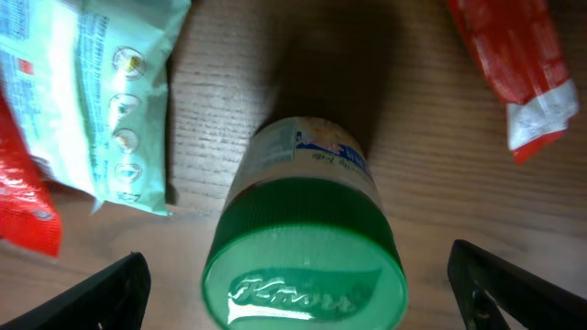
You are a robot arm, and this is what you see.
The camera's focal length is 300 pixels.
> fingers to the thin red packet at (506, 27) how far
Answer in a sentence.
The thin red packet at (506, 27) is located 12.4 centimetres from the end effector's fingertips.
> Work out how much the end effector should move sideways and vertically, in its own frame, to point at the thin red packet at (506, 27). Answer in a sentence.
The sideways and vertical offset from the gripper's axis to the thin red packet at (506, 27) is 8.4 centimetres right and 7.2 centimetres up.
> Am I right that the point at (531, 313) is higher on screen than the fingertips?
No.
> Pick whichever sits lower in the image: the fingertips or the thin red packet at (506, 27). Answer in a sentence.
The fingertips are lower in the image.
